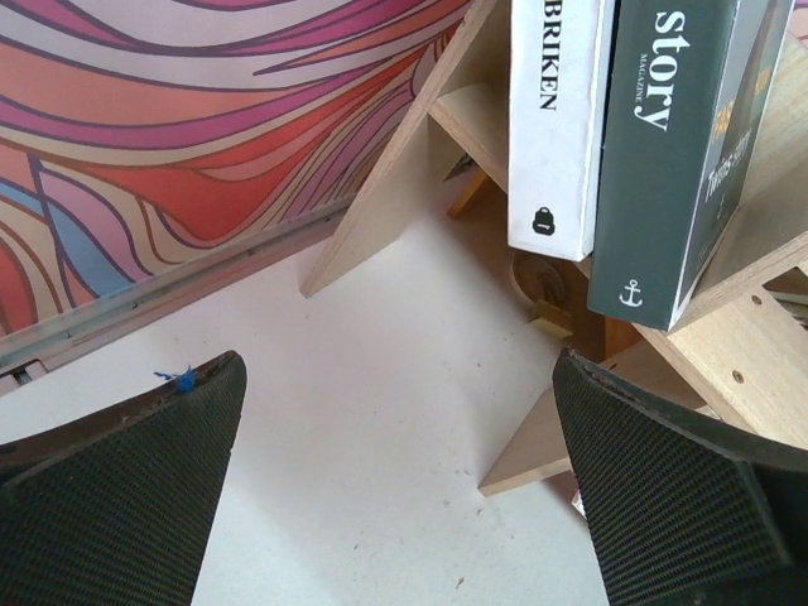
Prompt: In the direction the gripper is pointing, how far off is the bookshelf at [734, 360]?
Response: ~8.0 centimetres.

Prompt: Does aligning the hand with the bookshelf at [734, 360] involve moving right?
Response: Yes.

